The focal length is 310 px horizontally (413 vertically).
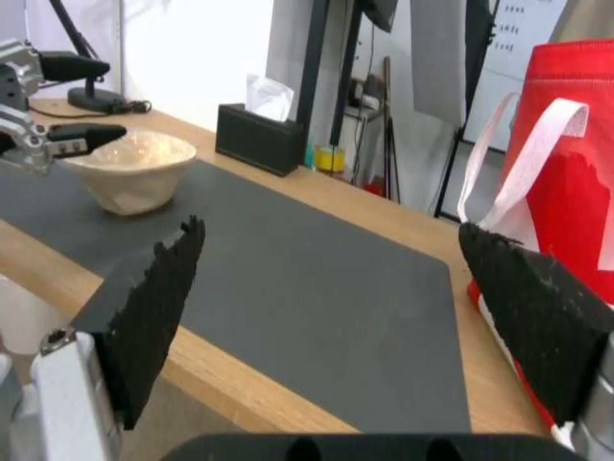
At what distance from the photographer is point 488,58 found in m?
2.349

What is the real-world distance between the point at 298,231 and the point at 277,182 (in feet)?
0.684

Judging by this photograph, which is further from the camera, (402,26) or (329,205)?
(402,26)

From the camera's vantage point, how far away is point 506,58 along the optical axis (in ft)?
7.554

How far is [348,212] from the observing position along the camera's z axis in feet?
2.289

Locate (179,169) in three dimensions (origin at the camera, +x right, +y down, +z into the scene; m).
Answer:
(-0.201, -0.075, 0.479)

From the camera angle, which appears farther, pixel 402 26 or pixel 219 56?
pixel 402 26

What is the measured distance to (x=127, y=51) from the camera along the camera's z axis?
1.036 metres

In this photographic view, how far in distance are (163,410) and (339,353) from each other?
1.111 m

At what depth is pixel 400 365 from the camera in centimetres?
36.3

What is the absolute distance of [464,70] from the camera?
1.578 metres

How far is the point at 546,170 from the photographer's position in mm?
296

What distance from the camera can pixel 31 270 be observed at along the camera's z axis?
0.353 meters

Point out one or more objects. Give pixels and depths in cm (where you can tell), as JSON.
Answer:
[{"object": "red-and-white takeout bag", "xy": [570, 160], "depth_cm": 27.7}, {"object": "shallow beige bowl", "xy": [131, 166]}, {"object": "black tissue box", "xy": [259, 137], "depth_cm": 76.9}]

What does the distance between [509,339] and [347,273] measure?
0.396 metres

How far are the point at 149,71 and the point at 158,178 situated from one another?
0.744 metres

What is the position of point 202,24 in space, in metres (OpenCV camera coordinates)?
(-0.320, -0.474, 0.921)

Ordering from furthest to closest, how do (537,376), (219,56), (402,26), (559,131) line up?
(402,26), (219,56), (559,131), (537,376)
